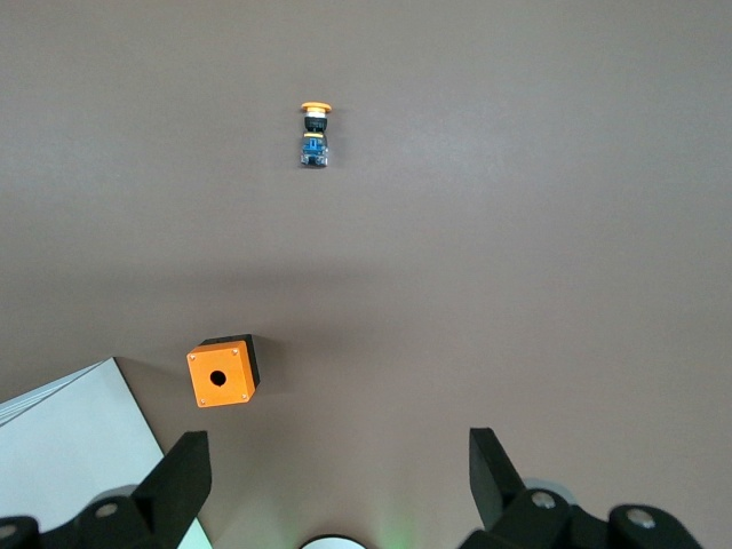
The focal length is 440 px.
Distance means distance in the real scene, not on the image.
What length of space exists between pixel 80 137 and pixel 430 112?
0.48 metres

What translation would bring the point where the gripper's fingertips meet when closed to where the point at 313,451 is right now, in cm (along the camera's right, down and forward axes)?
(-7.4, 21.0, 51.6)

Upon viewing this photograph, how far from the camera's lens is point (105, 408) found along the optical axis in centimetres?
60.1

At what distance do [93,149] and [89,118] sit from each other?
4.1cm

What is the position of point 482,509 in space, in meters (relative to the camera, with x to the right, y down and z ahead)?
(0.034, 0.071, 0.133)

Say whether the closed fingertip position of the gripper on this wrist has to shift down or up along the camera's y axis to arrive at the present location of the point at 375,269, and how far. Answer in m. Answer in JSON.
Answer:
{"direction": "up", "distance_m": 0.070}

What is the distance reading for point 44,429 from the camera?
0.50 meters

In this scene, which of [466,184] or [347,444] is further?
[347,444]

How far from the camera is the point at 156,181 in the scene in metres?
0.61

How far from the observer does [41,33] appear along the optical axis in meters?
0.58

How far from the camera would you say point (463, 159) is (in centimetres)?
60.0

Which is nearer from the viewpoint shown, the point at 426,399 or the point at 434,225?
the point at 434,225

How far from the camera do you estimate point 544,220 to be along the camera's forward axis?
611 millimetres

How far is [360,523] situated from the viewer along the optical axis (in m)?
0.70

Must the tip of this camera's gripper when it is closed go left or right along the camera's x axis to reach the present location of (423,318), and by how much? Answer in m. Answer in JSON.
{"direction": "right", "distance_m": 0.090}

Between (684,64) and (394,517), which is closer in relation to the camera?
(684,64)

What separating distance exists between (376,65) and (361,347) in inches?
15.28

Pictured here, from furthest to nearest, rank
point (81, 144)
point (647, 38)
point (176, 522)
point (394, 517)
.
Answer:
point (394, 517) → point (81, 144) → point (647, 38) → point (176, 522)

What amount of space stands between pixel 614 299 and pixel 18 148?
86.3cm

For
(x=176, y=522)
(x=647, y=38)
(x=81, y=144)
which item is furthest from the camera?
(x=81, y=144)

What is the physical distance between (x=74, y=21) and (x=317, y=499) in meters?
0.76

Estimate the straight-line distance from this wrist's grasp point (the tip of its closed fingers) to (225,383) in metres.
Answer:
0.48

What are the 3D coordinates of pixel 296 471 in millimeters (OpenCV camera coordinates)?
(-112, 305, 687)

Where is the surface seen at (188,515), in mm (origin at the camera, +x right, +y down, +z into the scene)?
(-53, 70, 129)

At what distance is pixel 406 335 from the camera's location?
0.64 metres

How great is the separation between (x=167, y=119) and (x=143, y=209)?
0.13 m

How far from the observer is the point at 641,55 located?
57.1 cm
